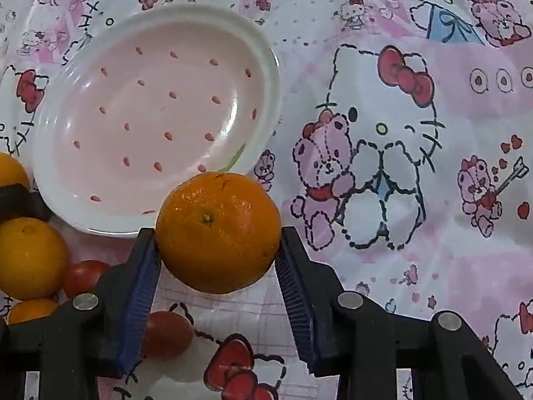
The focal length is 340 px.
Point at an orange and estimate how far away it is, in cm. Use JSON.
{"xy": [217, 230], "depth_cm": 10.3}
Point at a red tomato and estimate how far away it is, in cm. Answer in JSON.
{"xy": [81, 275], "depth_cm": 19.2}
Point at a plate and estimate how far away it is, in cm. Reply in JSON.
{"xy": [174, 95], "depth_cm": 26.3}
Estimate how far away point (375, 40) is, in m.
0.214
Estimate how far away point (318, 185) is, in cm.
18.7
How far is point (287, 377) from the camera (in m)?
0.143
